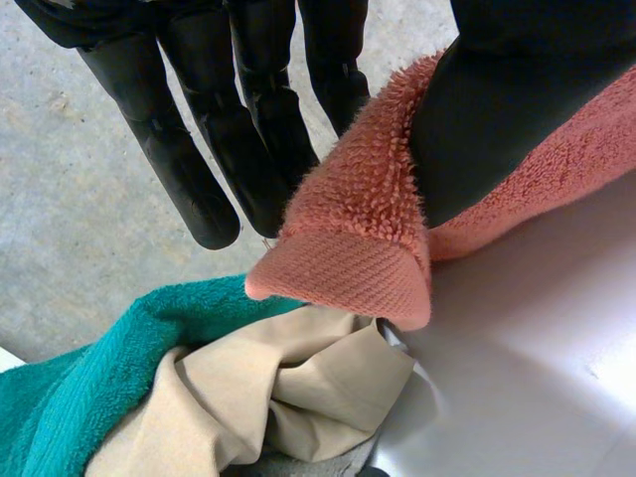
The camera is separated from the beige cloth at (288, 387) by 0.199m.
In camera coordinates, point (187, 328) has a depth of 0.250m.
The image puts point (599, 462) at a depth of 0.146m.
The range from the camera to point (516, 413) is 0.178m.
